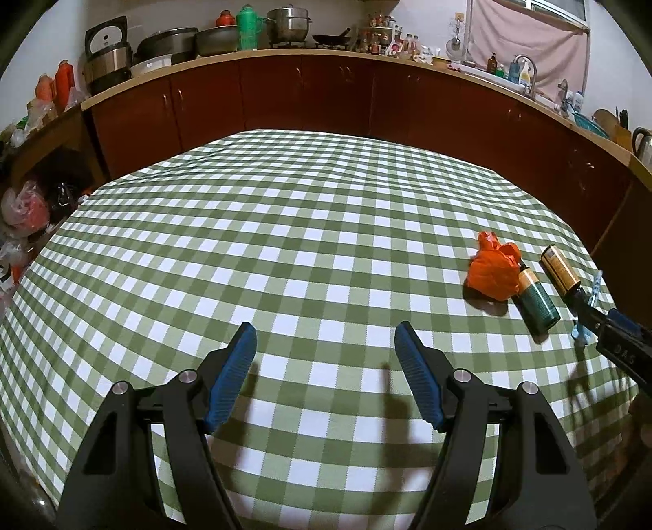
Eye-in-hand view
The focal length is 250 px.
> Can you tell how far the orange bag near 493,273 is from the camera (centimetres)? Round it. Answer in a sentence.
The camera is separated from the orange bag near 493,273 by 15 cm.
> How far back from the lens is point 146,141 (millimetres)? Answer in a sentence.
In this image, the depth of point 146,141 is roughly 754 mm.
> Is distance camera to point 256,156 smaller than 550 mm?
yes
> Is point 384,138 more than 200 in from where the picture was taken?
no
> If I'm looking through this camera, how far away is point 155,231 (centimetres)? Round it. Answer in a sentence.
The estimated depth of point 155,231 from the camera is 21 cm.
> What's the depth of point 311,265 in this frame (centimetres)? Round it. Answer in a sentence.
Seen from the camera, point 311,265 lies at a depth of 19 cm.
